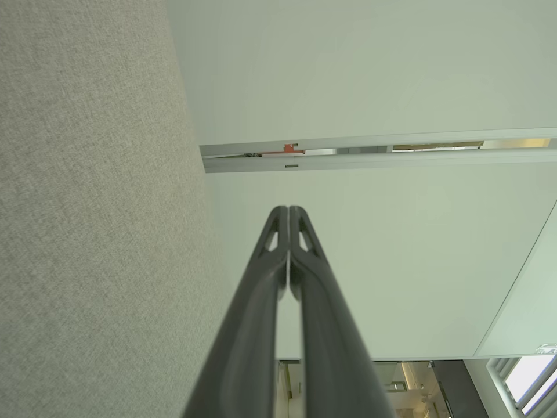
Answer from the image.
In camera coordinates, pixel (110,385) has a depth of 206 mm.
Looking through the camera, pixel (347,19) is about 561 mm away.
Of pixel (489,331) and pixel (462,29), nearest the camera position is pixel (462,29).
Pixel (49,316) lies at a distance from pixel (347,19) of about 663 mm.
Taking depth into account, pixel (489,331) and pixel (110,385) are 1313 mm apart.
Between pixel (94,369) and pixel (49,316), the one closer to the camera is pixel (49,316).
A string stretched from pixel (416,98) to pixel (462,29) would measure 155 mm.
